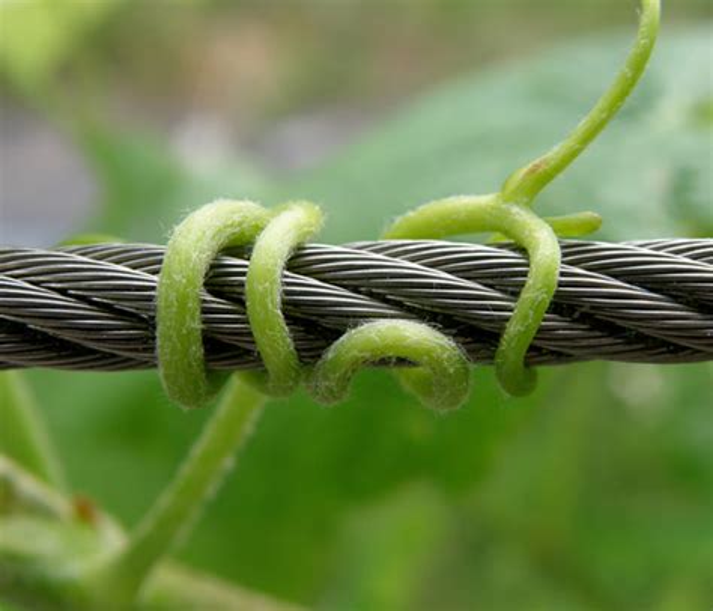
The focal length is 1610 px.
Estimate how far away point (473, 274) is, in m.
0.088
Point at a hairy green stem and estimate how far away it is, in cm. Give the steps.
Location: (181, 497)
Edges: (109, 602), (253, 389)
Apparent size = √((253 - 109)² + (602 - 389)²) = 257 px
Actual size ≈ 1.8 cm
Depth = focal length · actual size / apparent size = 1610 · 1.8 / 257 = 11.3 cm
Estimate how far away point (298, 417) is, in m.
0.146
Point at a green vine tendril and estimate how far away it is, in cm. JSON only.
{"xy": [396, 343], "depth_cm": 8.6}
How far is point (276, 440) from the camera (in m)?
0.148
